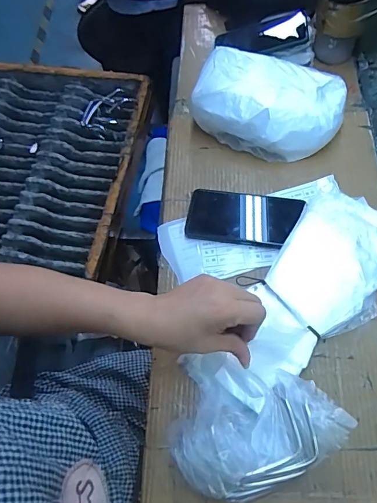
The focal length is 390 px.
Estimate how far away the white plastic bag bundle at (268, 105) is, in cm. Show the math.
Opposite edges: (193, 88), (339, 129)
Actual span ≈ 22.9 cm
Span in pixels = √((339 - 193)² + (129 - 88)²) = 152 px
Depth = focal length × actual span / span in pixels = 390 × 22.9 / 152 = 58.8 cm
